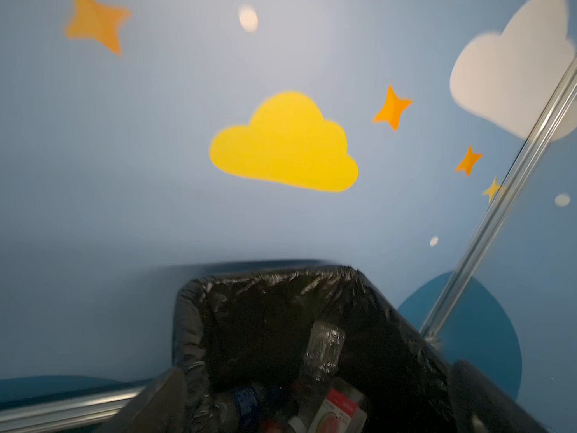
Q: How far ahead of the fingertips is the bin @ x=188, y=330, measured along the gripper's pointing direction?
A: 13.3 cm.
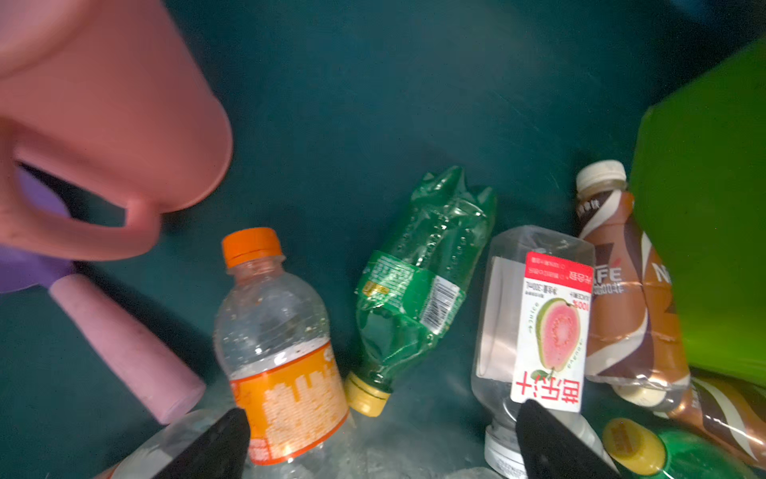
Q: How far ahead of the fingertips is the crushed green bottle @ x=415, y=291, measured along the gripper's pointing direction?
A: 8.7 cm.
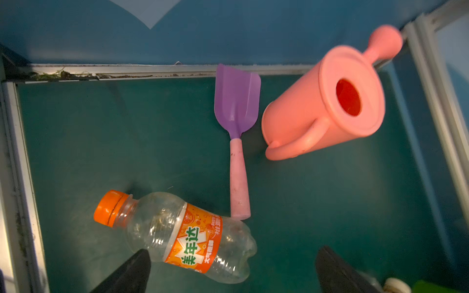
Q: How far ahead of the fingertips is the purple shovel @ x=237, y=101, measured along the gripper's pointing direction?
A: 20.0 cm.
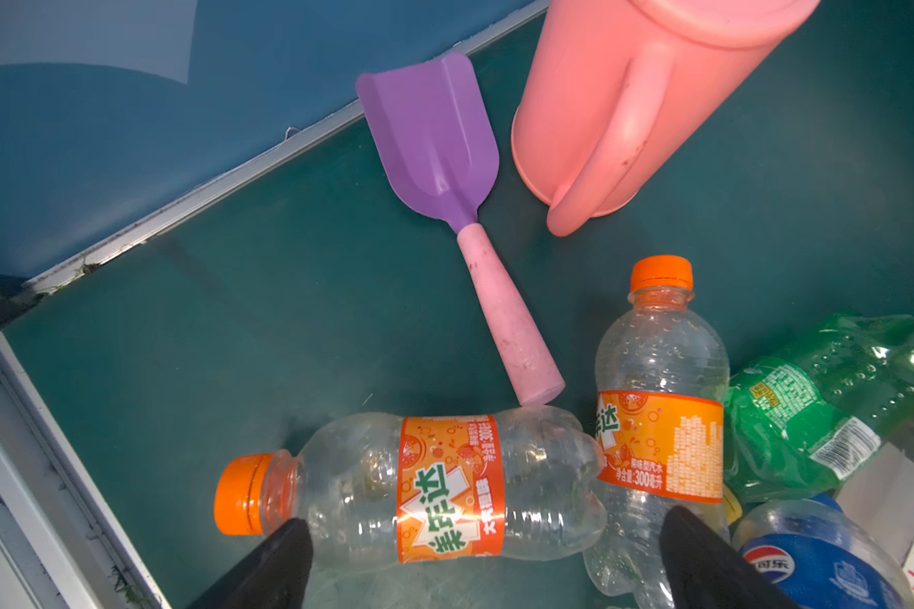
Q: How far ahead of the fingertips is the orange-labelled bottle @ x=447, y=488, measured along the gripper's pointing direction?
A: 3.4 cm.
